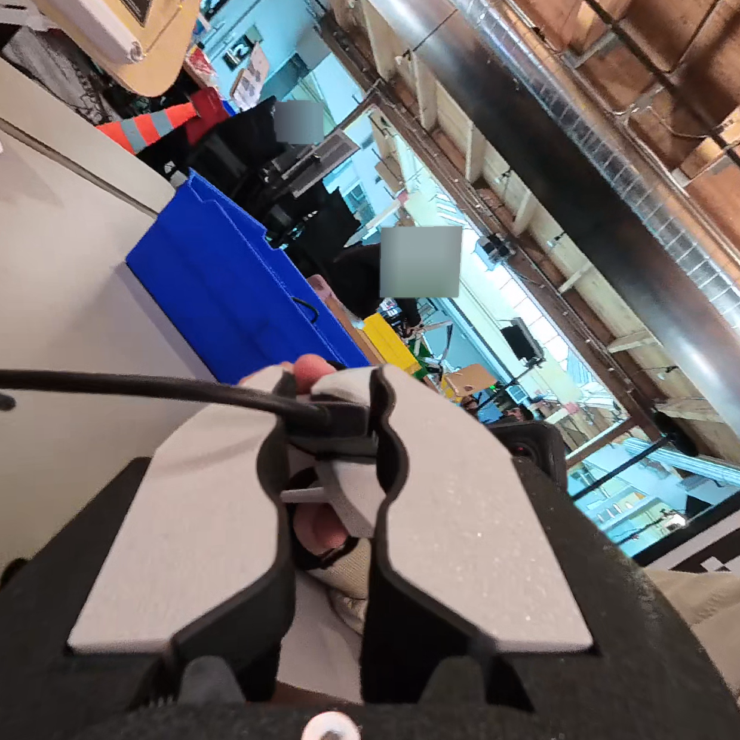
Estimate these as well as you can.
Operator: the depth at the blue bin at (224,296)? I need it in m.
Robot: Close to 0.423 m.
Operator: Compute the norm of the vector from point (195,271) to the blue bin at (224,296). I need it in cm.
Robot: Straight line: 3.5 cm.
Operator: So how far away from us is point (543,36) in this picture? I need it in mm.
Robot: Depth: 4192 mm.
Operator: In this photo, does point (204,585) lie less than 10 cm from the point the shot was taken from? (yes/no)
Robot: Yes.
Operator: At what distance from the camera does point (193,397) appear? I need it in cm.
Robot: 10.0 cm or so.
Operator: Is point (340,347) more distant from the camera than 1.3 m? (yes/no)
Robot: No.
